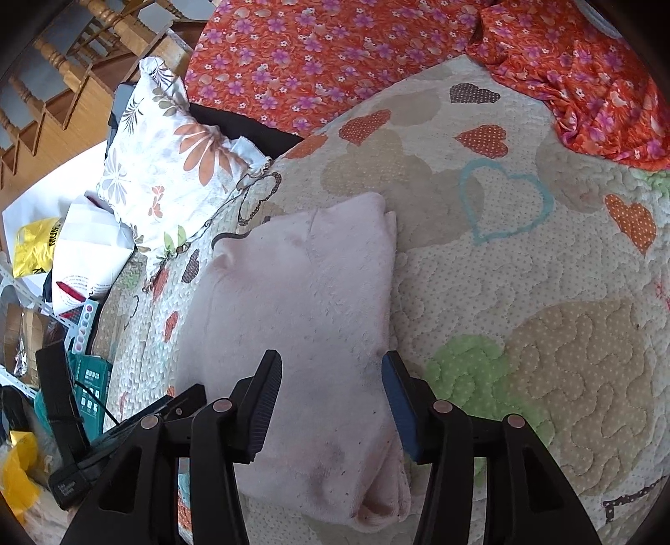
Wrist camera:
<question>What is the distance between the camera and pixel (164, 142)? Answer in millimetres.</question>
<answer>It's about 364 millimetres away.</answer>
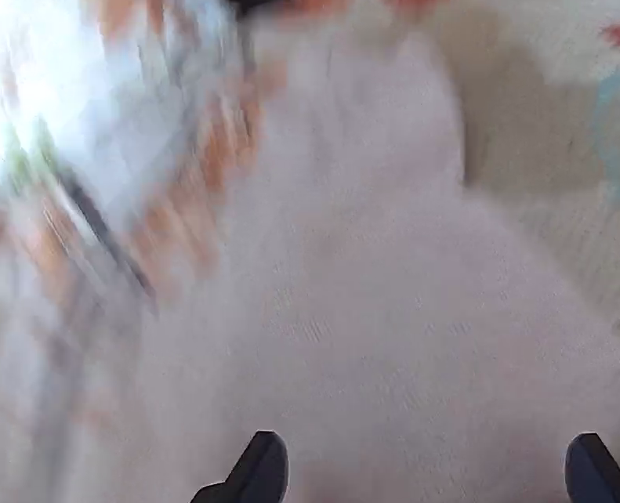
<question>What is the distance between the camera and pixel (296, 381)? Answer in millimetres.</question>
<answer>It's about 169 millimetres away.</answer>
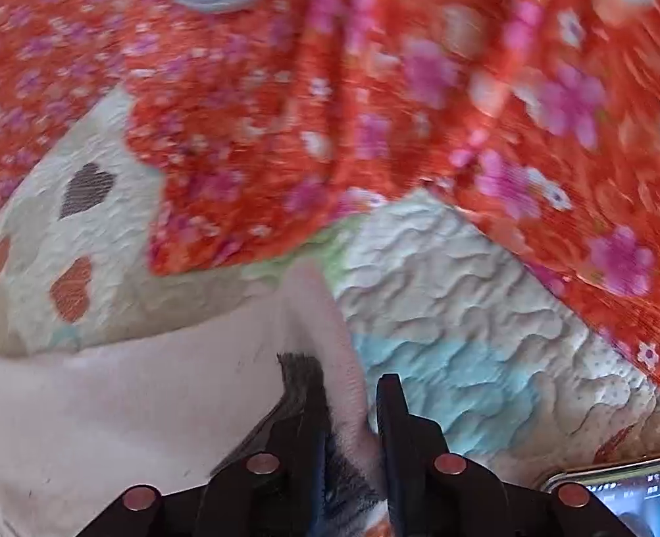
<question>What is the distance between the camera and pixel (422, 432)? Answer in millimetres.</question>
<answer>It's about 90 millimetres away.</answer>
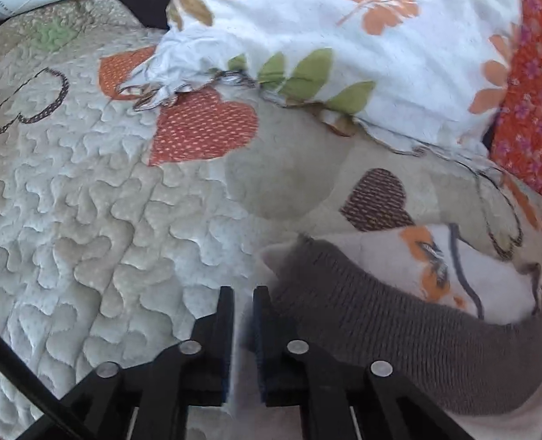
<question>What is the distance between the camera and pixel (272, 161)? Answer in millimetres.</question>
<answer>It's about 198 millimetres away.</answer>
